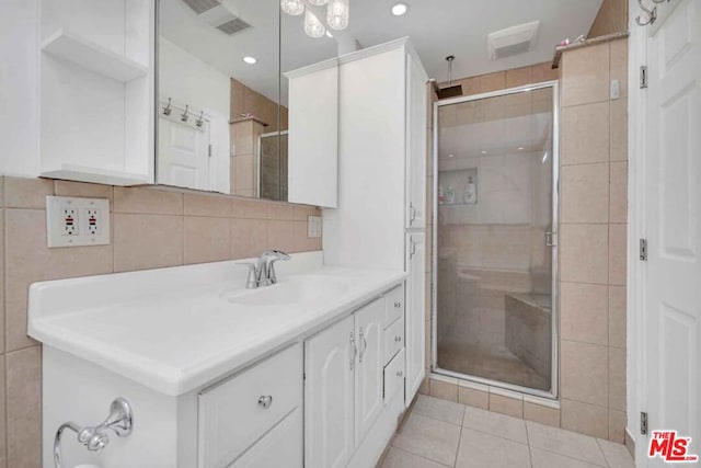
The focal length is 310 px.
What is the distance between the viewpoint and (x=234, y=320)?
71cm

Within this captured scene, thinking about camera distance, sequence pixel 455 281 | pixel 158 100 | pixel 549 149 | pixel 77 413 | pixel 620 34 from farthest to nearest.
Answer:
pixel 455 281 → pixel 549 149 → pixel 620 34 → pixel 158 100 → pixel 77 413

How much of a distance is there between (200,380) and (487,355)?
216cm

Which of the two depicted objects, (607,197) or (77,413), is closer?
(77,413)

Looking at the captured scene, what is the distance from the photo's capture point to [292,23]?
4.77 ft

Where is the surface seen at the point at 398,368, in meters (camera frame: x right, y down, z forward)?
(0.23, 0.64, 1.47)

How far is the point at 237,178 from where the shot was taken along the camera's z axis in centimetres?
119

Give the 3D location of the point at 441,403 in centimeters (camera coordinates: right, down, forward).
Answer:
(56, 105, 190)

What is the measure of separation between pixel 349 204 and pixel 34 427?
1362 mm

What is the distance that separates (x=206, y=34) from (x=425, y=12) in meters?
1.40

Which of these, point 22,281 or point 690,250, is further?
point 690,250

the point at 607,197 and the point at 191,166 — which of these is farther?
the point at 607,197

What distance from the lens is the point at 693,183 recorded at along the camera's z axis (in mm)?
1019

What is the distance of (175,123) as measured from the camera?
38.0 inches

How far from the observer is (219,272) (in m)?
1.16

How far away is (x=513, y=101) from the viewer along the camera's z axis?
204cm

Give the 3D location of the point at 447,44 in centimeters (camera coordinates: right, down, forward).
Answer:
(68, -133, 217)

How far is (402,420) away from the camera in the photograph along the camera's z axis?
170 cm

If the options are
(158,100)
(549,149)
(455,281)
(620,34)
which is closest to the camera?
(158,100)

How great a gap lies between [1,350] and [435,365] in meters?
2.05

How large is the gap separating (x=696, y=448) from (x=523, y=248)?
1.24m

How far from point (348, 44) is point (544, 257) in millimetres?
1838

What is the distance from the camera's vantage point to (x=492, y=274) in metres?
2.19
